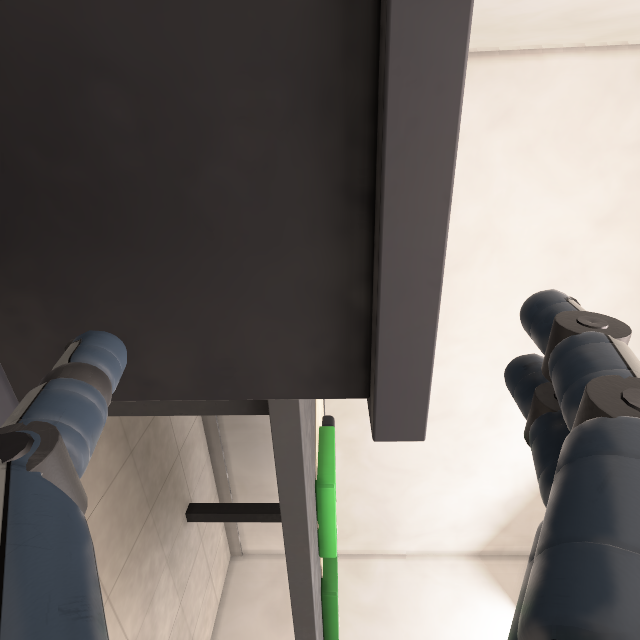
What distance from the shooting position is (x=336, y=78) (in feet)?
0.59

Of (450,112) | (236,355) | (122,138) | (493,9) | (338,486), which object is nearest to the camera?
(450,112)

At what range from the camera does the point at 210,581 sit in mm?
2442

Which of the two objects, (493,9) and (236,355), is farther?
(493,9)

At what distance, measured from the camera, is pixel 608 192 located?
1731 mm

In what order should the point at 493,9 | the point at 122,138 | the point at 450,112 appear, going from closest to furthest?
the point at 450,112
the point at 122,138
the point at 493,9

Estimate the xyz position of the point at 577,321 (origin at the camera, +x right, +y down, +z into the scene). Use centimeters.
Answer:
(6.4, 0.0, 9.4)

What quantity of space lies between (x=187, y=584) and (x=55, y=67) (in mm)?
2534

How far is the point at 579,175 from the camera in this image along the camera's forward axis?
1.70 meters

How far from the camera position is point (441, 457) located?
2446mm

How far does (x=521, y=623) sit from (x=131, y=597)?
1.98 m

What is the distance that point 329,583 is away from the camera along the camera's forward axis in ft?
3.69

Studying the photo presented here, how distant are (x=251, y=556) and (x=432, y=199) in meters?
3.35

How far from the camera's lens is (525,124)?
1.62 meters

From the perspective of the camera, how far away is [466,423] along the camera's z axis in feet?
7.62

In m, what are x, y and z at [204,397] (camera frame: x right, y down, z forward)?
(-0.080, 0.054, 0.262)

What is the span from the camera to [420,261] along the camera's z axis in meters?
0.20

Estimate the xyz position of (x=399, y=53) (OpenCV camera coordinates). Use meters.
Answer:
(0.033, -0.112, 0.158)

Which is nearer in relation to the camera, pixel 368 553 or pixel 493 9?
pixel 493 9

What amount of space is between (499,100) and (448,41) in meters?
1.79

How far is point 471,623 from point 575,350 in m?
3.21

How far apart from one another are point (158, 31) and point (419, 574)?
3.34 m
